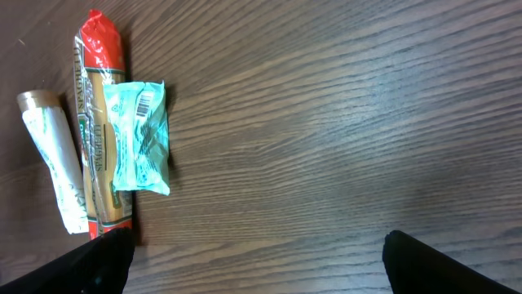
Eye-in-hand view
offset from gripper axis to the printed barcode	124 mm to the left; 0 mm up
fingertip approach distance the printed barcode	208 mm
